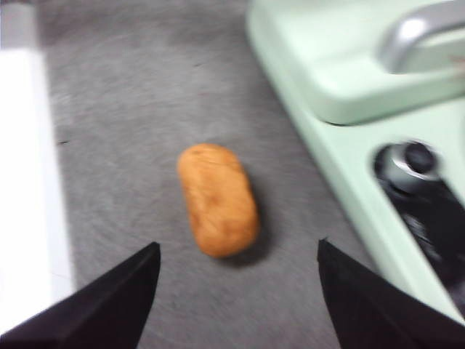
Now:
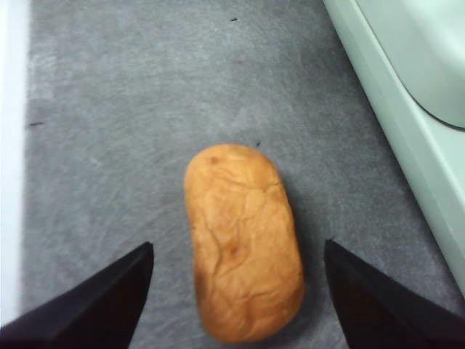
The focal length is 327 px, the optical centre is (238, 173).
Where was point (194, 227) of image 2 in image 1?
[190, 190]
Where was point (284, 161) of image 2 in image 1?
[240, 155]
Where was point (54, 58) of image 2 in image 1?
[69, 96]
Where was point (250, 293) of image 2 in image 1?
[226, 220]
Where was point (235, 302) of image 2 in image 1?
[218, 225]
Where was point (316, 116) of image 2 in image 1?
[259, 126]
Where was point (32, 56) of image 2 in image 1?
[53, 95]
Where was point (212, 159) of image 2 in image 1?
[195, 152]
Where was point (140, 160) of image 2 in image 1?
[143, 161]
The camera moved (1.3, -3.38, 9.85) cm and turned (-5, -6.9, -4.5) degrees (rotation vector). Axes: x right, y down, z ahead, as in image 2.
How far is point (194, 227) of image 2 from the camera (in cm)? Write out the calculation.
In image 1: (190, 190)
Lens distortion: small
Without the rotation = (190, 190) rotated by (5, 6.9, 4.5) degrees = (230, 159)
Parallax in y = 159 - 227 = -68 px
Pixels from centre = 159 - 173 = -14 px
Depth = (focal length × move down - pixels from centre × move ahead) / parallax = (327 × (-3.38) - (-14) × 9.85) / (-68) = (-1105.26 - (-137.9)) / (-68) = -967.36 / (-68) = 14.2 cm
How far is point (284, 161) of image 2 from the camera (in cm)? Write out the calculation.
In image 1: (240, 155)
Lens distortion: small
Without the rotation = (240, 155) rotated by (5, 6.9, 4.5) degrees = (282, 128)
Parallax in y = 128 - 161 = -33 px
Pixels from centre = 128 - 173 = -45 px
Depth = (focal length × move down - pixels from centre × move ahead) / parallax = (327 × (-3.38) - (-45) × 9.85) / (-33) = (-1105.26 - (-443.25)) / (-33) = -662.01 / (-33) = 20.1 cm
